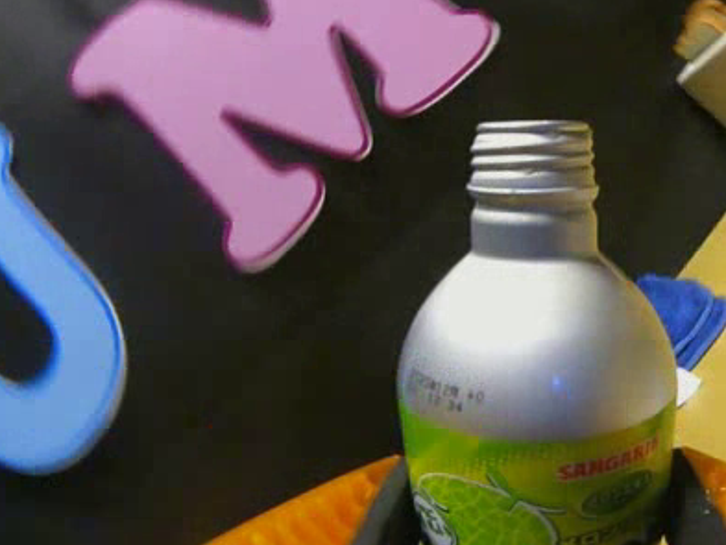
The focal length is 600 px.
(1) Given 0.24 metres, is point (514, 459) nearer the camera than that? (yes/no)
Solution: yes
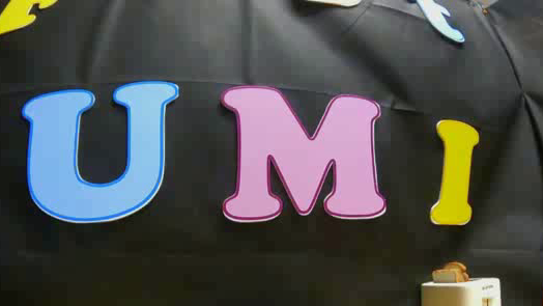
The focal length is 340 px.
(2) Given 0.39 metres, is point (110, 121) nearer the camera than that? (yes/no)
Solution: no
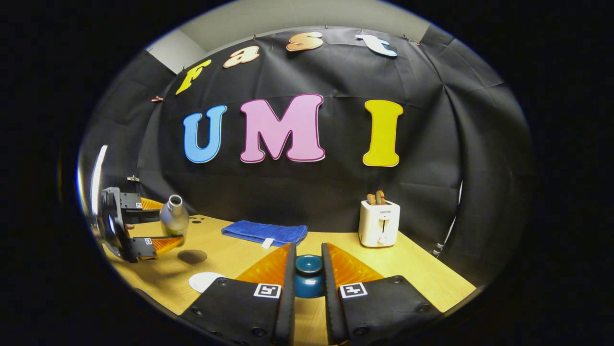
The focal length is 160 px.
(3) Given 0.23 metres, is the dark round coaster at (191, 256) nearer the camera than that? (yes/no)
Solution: no
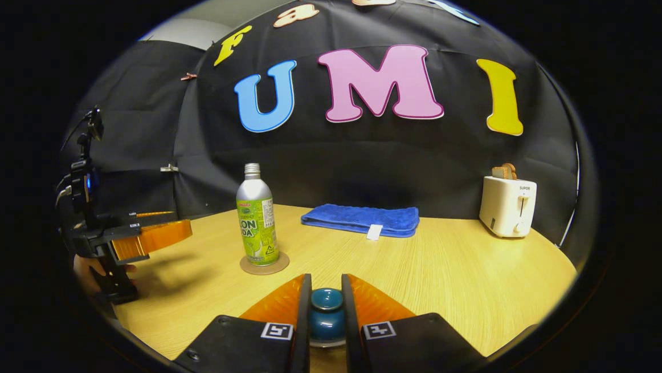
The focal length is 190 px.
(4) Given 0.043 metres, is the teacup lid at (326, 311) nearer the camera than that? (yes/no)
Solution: no
